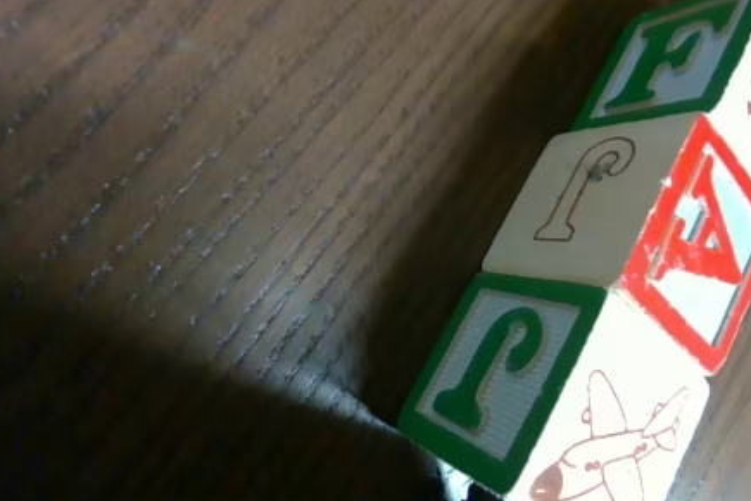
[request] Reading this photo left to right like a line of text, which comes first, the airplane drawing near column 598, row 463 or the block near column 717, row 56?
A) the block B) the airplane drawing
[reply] B
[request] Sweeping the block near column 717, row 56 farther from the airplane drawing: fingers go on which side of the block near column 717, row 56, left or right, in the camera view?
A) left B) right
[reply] A
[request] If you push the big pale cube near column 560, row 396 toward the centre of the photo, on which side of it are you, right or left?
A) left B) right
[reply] B
